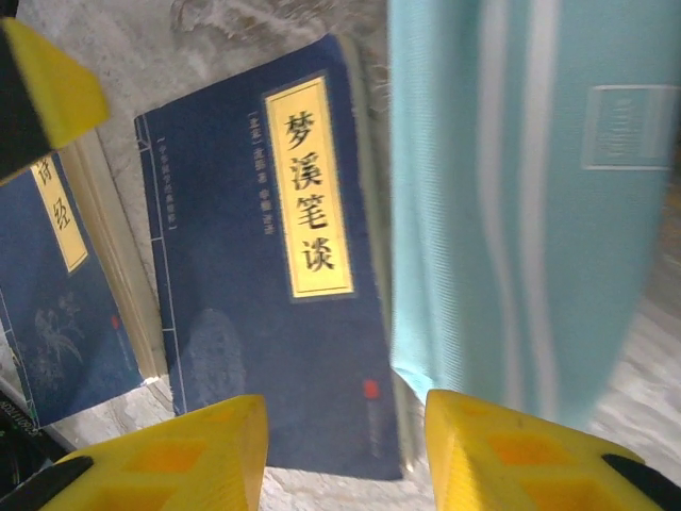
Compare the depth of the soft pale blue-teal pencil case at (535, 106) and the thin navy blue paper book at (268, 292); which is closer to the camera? the soft pale blue-teal pencil case
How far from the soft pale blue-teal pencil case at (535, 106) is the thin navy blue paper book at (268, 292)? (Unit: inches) 5.2 inches
